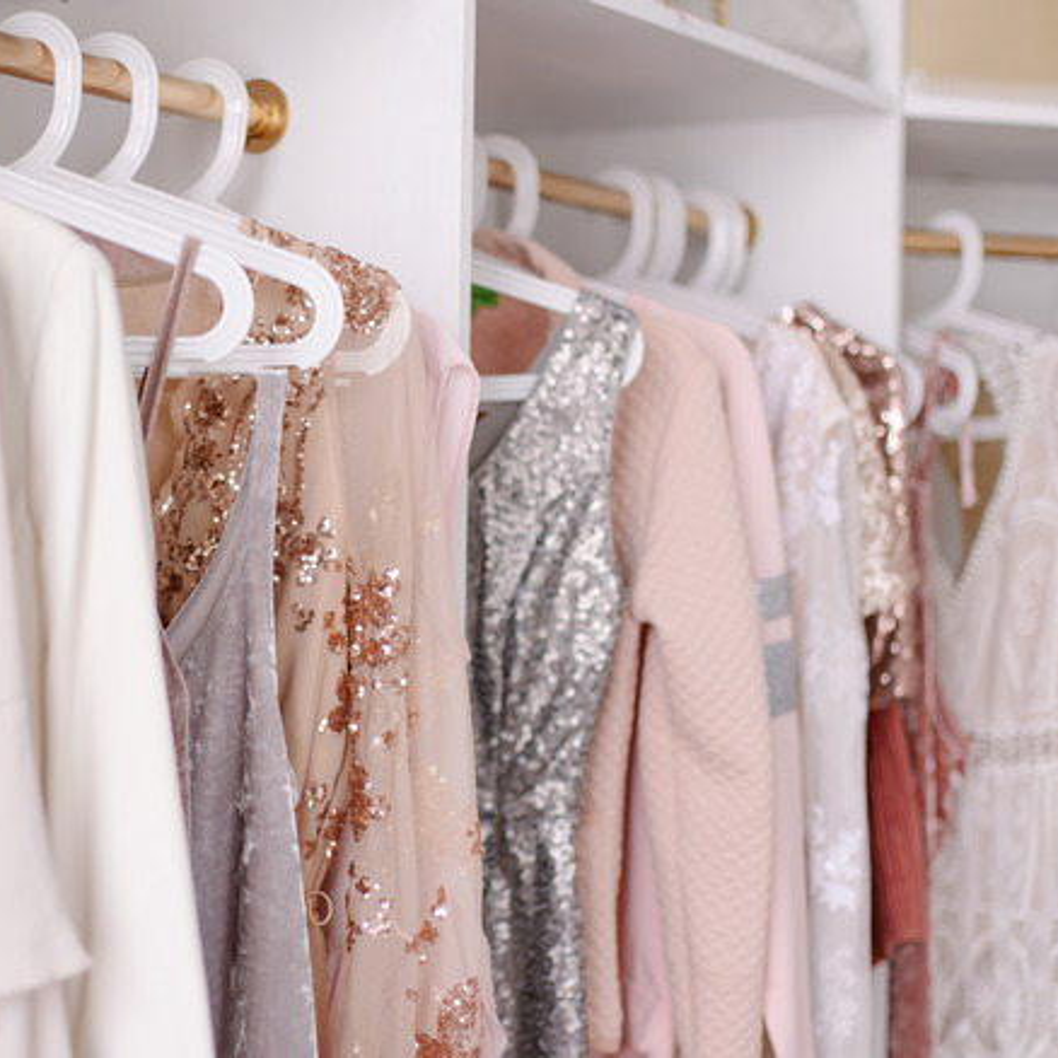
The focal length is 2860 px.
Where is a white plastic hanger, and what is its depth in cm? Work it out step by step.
Position in the image: (172, 206)
Endpoints: (27, 13), (307, 365)
Span in pixels = sqrt((307 - 27)^2 + (365 - 13)^2) = 450 px
Real span ≈ 29.4 cm
Distance from the camera = focal length * real span / span in pixels = 2860 * 29.4 / 450 = 186.9 cm
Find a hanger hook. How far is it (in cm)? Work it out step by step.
Position in the image: (59, 85)
Endpoints: (49, 15), (54, 163)
Span in pixels = sqrt((54 - 49)^2 + (163 - 15)^2) = 148 px
Real span ≈ 9.9 cm
Distance from the camera = focal length * real span / span in pixels = 2860 * 9.9 / 148 = 191.3 cm
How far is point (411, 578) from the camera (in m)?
1.955
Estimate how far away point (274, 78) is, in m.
2.193
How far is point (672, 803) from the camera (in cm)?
222.9
